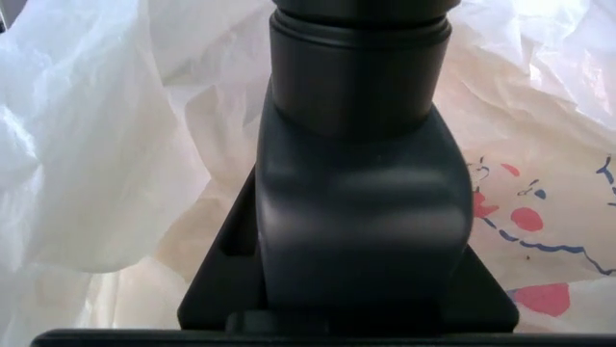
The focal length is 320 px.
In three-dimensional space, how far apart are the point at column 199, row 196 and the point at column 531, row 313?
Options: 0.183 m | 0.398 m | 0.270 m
0.183 m
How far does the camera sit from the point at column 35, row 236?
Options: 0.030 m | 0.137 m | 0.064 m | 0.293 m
0.137 m
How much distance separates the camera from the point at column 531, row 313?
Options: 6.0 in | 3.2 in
6.0 in
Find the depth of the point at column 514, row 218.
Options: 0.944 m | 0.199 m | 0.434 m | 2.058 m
0.199 m
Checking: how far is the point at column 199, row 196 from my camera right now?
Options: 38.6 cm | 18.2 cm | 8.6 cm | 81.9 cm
18.2 cm
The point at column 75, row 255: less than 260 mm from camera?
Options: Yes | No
Yes
